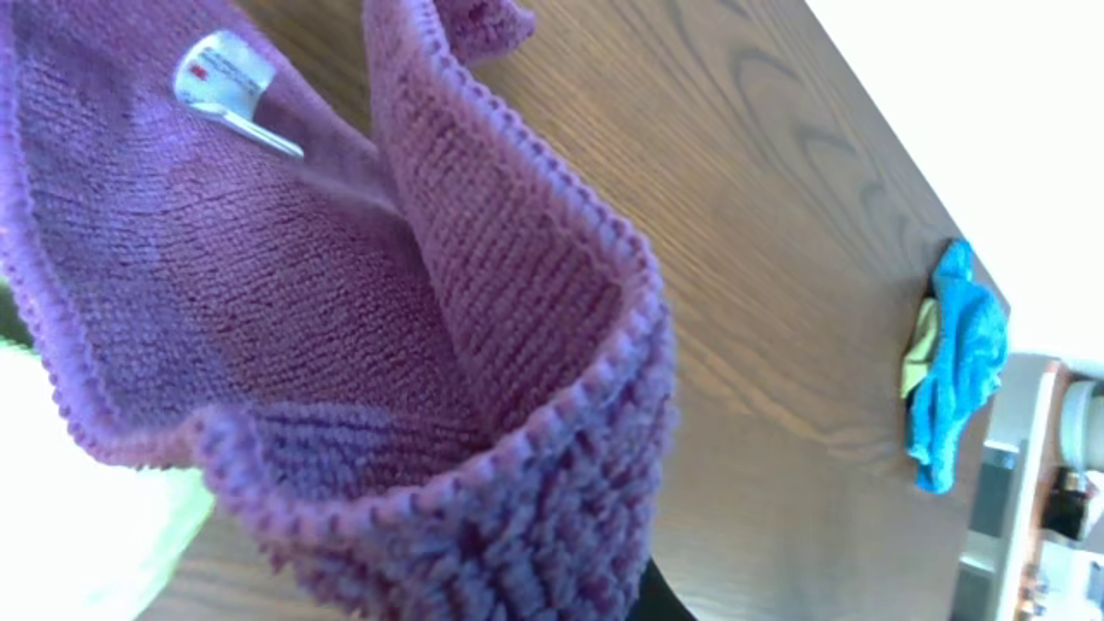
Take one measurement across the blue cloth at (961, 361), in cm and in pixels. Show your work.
Physical size ≈ 25.2 cm
Endpoints: (940, 492), (975, 284)
Size in pixels = √((975 − 940)² + (492 − 284)²) = 211 px
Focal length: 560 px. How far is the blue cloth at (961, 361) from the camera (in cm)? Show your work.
Depth = focal length × physical size ÷ size in pixels = 560 × 25.2 ÷ 211 = 66.9 cm
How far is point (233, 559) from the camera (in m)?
0.243
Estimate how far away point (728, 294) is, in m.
0.441
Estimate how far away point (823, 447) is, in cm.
55.3
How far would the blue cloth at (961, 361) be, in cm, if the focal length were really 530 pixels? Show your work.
Depth = focal length × physical size ÷ size in pixels = 530 × 25.2 ÷ 211 = 63.3 cm
